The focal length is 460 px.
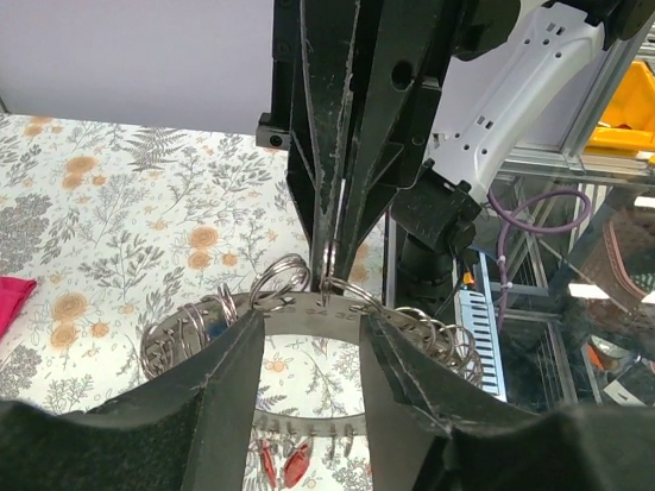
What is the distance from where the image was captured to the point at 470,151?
0.47 meters

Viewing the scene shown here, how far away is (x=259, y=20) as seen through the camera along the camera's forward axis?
0.70m

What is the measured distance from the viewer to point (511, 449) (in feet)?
0.14

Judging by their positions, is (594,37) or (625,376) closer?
(594,37)

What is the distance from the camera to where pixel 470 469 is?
4.8 centimetres

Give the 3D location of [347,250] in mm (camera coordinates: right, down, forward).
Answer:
(7, 2, 160)

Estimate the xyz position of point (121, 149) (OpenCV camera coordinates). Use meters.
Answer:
(-0.335, -0.157, 0.750)

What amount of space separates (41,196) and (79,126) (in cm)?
18.3

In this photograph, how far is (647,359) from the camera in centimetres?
52.2

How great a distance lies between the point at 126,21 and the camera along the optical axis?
2.371 ft

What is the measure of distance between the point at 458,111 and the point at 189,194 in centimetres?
46.0

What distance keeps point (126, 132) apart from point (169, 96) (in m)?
0.10

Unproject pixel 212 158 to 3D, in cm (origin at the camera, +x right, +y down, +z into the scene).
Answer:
(-18.4, -13.8, 74.0)

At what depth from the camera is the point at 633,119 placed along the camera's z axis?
32.78 inches

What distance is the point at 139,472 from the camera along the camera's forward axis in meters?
0.05

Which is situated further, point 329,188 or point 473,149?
point 473,149

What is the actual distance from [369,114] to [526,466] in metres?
0.14

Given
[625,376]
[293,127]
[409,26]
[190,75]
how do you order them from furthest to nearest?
[190,75] → [625,376] → [293,127] → [409,26]

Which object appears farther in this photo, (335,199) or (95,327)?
(95,327)

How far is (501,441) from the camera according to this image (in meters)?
0.04

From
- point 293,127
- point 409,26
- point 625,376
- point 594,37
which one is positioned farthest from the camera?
point 625,376

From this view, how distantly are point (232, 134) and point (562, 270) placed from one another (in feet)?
1.81

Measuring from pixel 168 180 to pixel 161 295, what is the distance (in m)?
0.22
